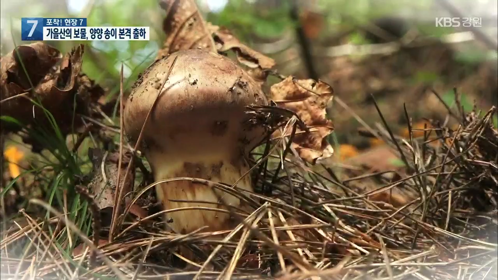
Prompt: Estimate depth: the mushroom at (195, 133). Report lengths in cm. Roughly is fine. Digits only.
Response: 25

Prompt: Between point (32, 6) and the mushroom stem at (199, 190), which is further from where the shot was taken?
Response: point (32, 6)

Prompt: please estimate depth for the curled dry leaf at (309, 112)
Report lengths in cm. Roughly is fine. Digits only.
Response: 30

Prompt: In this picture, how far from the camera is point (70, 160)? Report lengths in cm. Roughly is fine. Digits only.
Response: 29

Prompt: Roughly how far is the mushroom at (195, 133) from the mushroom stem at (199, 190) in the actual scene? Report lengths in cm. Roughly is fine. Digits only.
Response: 3

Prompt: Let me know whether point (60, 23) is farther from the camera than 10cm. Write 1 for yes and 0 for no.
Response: 1

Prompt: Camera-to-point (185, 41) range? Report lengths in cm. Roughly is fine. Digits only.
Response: 31

